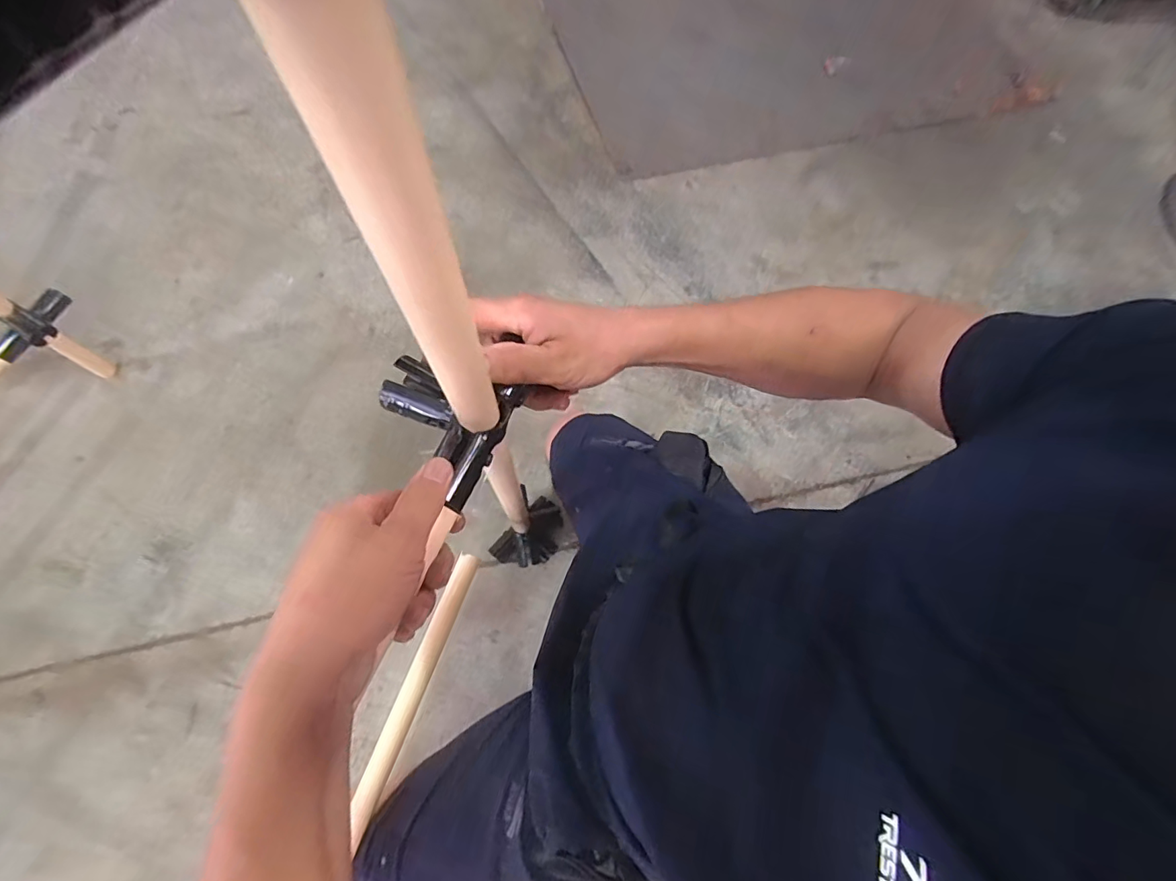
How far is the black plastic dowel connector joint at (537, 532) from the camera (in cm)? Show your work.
Edges: (555, 501), (500, 563)
Real size ≈ 13.8 cm
Size in the image = √((555 − 500)² + (563 − 501)²) = 83 px
Focal length ≈ 520 px
Distance from the camera = focal length × real size ÷ size in the image = 520 × 13.8 ÷ 83 = 86.5 cm
